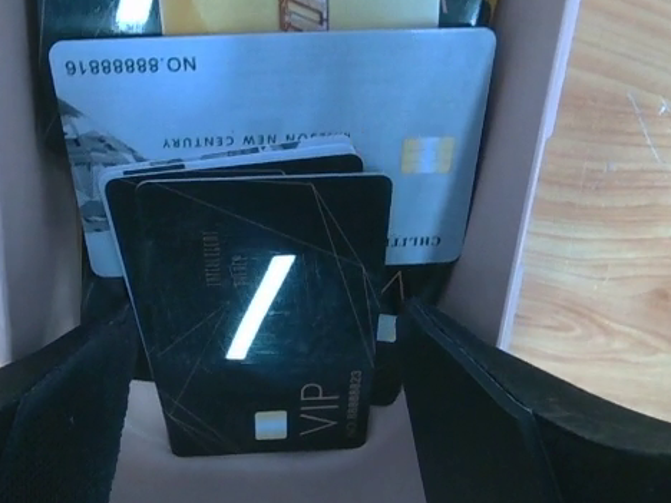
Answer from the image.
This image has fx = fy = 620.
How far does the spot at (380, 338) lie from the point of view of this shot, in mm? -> 154
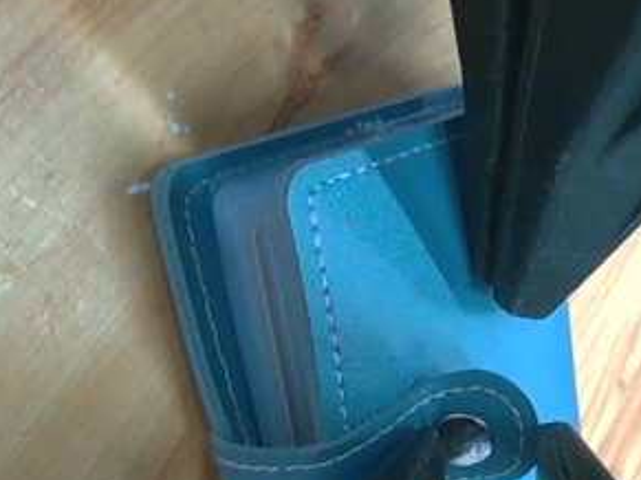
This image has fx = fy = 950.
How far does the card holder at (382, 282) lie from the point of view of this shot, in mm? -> 139
